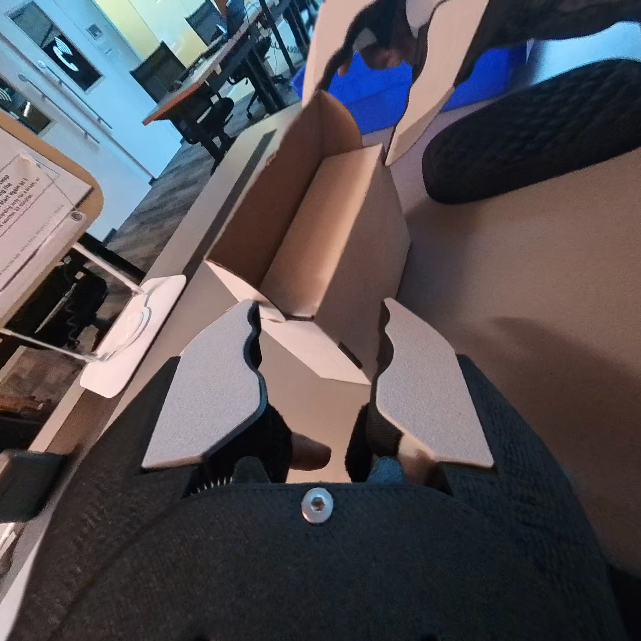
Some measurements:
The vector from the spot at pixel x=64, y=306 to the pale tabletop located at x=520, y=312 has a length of 69.8 in.
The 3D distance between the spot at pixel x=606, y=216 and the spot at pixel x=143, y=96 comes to 240.4 in.
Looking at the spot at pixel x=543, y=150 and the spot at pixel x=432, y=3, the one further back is the spot at pixel x=543, y=150.
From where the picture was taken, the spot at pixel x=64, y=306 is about 51.3 in away.
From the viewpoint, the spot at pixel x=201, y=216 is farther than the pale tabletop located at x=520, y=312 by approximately 16.3 in.
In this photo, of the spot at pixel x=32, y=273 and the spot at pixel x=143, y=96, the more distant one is the spot at pixel x=143, y=96.
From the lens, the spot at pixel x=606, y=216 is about 7.8 in away.
